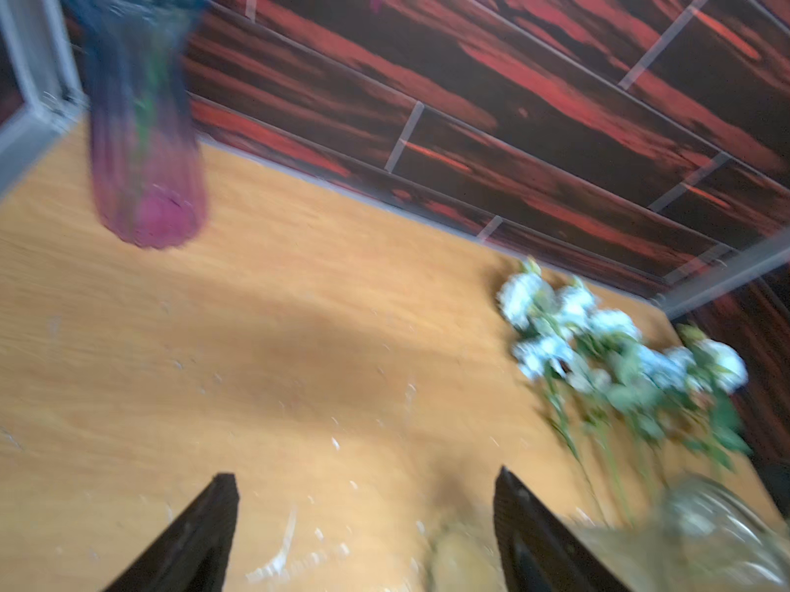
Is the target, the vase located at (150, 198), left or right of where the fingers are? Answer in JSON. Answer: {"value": "left"}
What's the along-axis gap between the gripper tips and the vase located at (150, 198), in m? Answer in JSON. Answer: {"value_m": 0.266}
